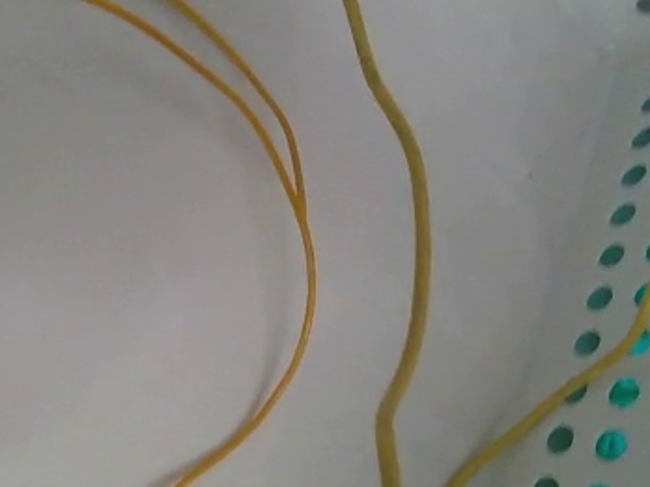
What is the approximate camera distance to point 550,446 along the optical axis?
205mm

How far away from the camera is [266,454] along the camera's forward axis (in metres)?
0.177

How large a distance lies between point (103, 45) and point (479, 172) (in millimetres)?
118

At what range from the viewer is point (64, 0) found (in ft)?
0.547

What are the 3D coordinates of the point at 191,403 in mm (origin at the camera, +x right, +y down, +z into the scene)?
(-31, 38, 169)

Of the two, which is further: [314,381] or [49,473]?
[314,381]

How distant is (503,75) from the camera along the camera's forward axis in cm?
24.1

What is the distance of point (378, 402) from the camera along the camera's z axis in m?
0.197

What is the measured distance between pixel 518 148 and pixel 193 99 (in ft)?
0.364

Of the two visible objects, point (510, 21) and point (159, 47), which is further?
point (510, 21)

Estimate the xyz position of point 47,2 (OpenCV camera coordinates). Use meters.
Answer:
(-0.063, -0.055, 0.164)

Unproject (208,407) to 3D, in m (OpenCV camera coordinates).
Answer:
(-0.028, 0.039, 0.171)

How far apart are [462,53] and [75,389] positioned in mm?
153

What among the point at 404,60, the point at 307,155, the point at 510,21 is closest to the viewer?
the point at 307,155

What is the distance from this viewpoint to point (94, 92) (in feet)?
0.549

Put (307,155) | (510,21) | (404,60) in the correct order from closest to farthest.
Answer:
(307,155), (404,60), (510,21)

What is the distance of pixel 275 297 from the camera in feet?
0.608

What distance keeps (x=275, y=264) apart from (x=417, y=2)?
3.76 inches

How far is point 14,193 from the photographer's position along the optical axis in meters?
0.154

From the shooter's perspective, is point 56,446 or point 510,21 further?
point 510,21

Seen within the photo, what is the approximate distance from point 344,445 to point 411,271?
5.2 centimetres

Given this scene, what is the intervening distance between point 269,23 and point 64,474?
0.124 m

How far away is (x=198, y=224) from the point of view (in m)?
0.177
